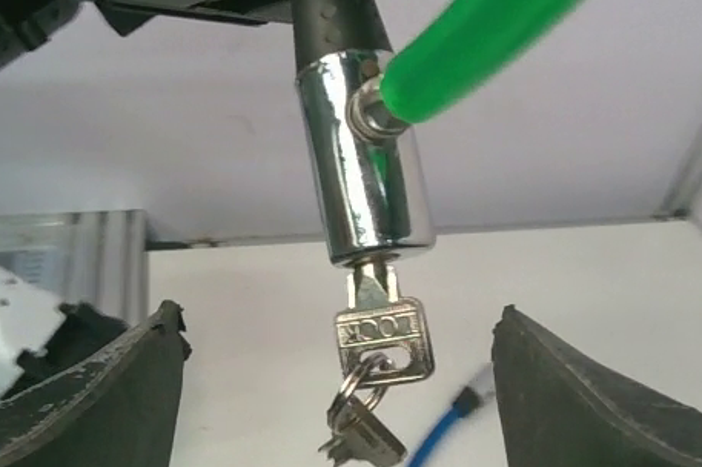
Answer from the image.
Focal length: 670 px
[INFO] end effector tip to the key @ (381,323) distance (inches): 0.9
